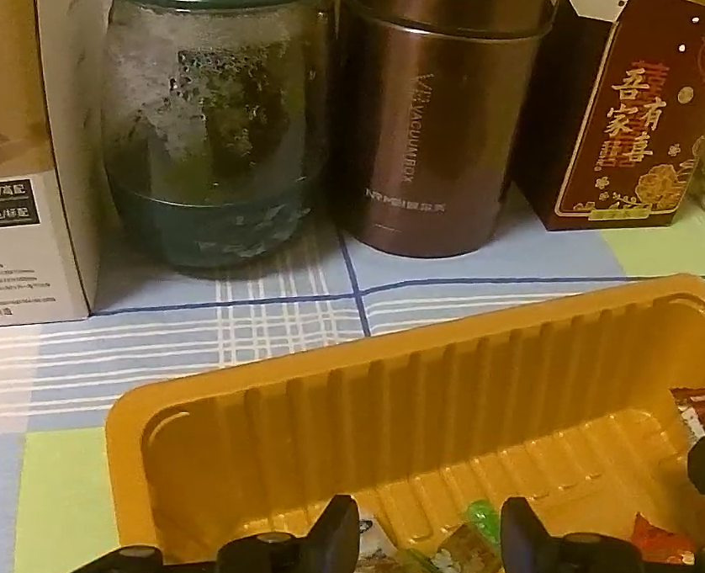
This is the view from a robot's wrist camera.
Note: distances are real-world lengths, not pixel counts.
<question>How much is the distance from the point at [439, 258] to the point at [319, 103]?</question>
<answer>0.121 m</answer>
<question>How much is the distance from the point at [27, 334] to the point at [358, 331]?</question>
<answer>0.182 m</answer>
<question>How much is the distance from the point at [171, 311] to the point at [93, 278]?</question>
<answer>0.050 m</answer>
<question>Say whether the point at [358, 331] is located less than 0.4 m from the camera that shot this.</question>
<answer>yes</answer>
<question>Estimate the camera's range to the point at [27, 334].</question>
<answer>0.307 m</answer>
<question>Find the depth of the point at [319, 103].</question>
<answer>0.312 m</answer>
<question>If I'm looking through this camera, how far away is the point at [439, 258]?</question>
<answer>0.375 m</answer>
